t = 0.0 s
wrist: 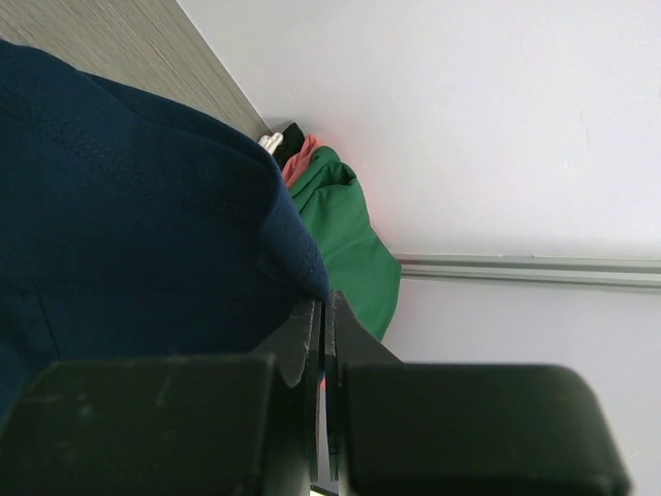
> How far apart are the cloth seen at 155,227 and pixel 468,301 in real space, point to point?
about 49.5 cm
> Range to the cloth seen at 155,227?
about 17.0 cm
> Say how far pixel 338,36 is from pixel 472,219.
about 28.1 cm
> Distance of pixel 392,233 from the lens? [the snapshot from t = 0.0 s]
about 61.0 cm
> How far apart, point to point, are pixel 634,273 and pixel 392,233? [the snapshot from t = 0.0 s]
about 30.5 cm
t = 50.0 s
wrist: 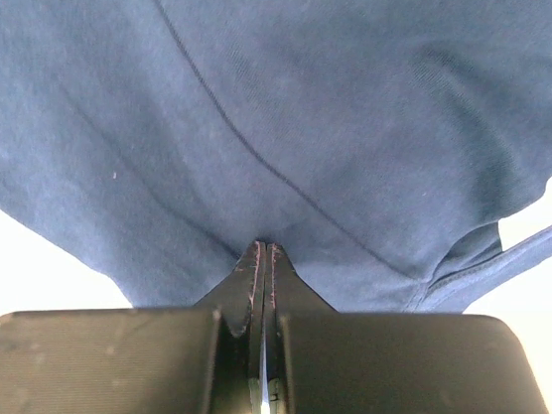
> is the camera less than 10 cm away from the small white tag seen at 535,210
no
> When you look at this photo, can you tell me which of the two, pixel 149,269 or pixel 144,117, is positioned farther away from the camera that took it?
pixel 149,269
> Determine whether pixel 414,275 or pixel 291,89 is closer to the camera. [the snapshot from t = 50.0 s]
pixel 291,89
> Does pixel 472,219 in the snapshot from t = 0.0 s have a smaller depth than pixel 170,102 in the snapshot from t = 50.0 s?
no
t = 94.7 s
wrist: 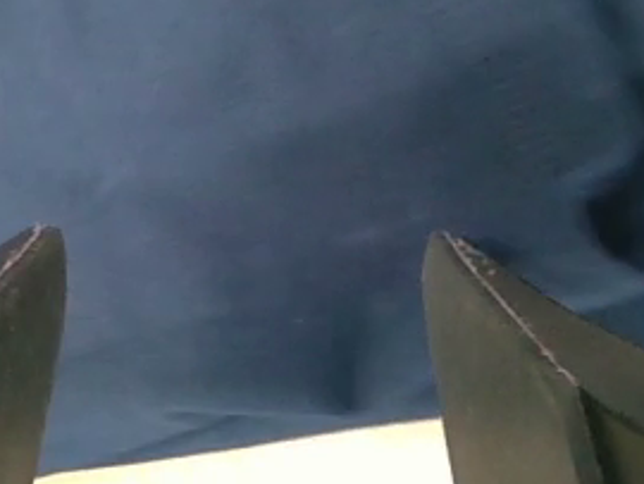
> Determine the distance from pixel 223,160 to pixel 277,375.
about 4.6 cm
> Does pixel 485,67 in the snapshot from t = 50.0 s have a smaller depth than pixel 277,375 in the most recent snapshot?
yes
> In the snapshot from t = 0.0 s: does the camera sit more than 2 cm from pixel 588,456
yes
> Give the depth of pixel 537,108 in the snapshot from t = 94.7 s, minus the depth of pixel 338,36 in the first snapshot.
-20.5 cm
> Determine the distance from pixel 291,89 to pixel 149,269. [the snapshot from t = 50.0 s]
about 8.4 cm
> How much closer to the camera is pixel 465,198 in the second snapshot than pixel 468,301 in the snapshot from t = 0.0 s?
44.3 cm
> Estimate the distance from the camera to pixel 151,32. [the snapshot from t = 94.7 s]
about 18.0 cm
